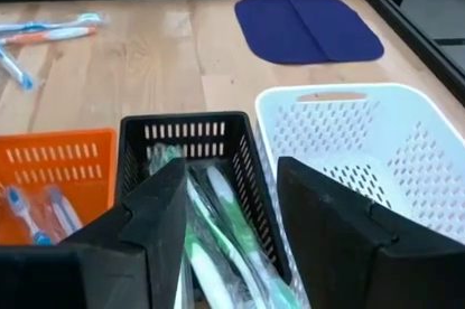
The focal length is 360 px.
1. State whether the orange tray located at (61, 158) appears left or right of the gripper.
Left
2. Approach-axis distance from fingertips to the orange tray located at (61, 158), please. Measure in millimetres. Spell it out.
One hundred seventy-eight millimetres
